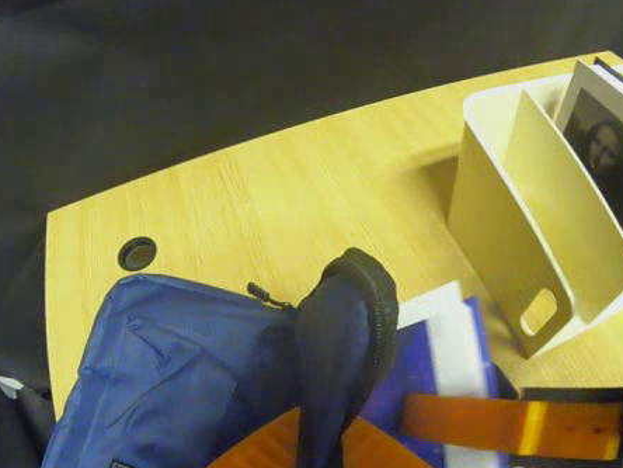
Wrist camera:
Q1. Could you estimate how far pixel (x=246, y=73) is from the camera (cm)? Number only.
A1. 54.8

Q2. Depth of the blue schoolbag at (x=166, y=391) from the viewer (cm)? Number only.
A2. 36.1

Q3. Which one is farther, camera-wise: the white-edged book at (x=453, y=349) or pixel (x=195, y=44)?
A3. pixel (x=195, y=44)

